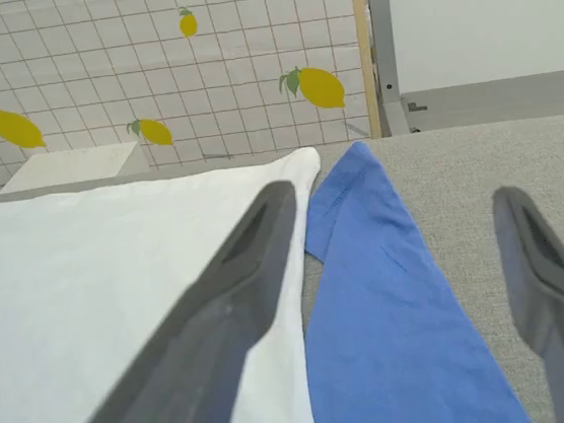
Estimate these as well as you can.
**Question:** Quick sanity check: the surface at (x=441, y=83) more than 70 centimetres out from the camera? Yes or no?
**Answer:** yes

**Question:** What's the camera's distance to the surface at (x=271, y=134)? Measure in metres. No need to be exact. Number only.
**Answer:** 0.98

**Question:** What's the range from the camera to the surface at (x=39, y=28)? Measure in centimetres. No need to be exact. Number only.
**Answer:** 89

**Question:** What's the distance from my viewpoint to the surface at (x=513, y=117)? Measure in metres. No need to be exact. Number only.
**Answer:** 1.05

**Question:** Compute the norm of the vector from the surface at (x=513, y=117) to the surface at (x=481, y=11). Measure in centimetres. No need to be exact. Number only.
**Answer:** 26

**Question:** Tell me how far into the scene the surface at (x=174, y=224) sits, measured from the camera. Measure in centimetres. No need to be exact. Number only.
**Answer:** 40

